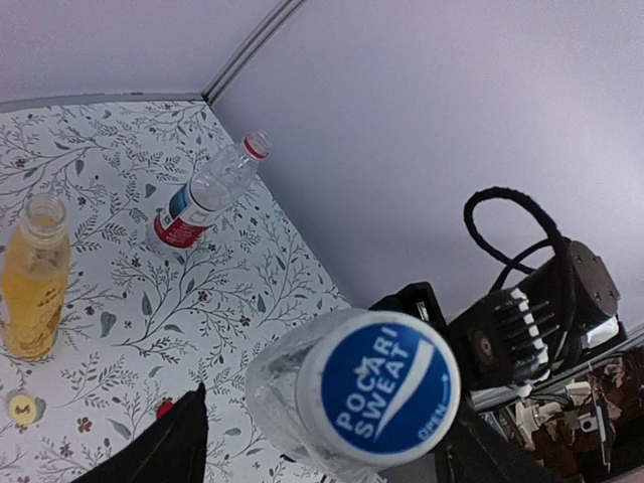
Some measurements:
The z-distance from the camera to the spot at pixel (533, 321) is 10.8 centimeters.
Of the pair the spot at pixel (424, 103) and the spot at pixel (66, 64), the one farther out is the spot at pixel (424, 103).
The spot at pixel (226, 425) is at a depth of 37.7 centimeters.
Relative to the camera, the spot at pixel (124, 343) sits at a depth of 34.0 centimeters.
